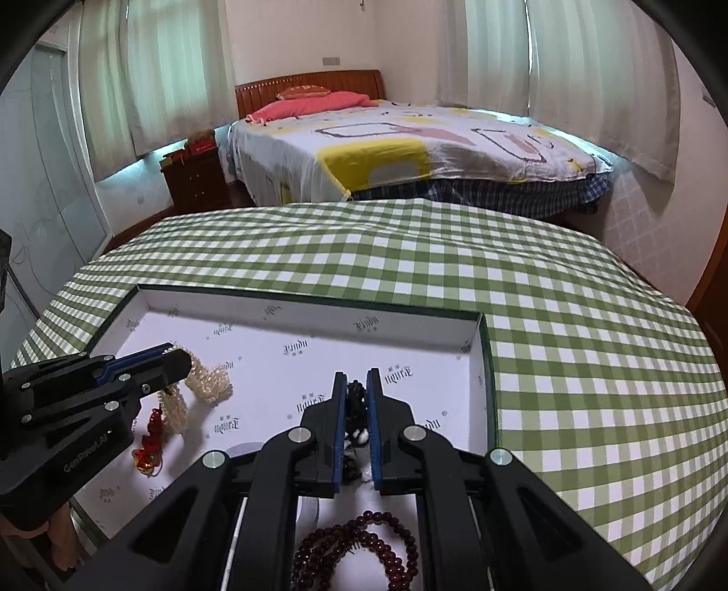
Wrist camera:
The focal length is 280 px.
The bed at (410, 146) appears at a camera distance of 17.4 inches.
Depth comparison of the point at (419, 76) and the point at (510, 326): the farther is the point at (419, 76).
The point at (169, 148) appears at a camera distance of 62.6 inches.
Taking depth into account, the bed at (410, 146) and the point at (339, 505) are 20.9 inches apart.
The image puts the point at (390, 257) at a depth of 10.4 inches.
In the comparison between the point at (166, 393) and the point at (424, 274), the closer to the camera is the point at (166, 393).
